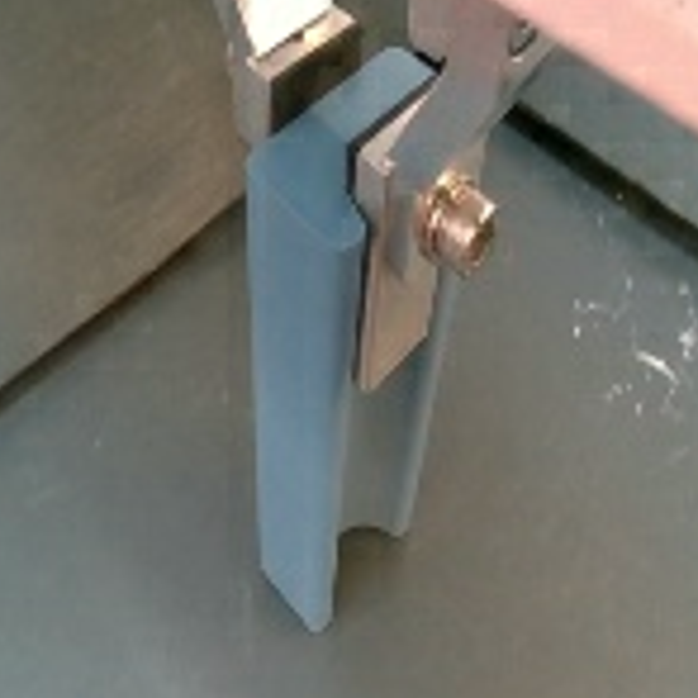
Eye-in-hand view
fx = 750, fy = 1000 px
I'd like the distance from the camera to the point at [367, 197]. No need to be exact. Maybe 0.12 m.
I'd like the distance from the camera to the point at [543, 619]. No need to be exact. Maybe 0.19 m.
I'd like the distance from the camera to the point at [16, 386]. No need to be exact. Maybe 0.23 m.
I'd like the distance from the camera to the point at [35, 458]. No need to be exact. Maybe 0.21 m.
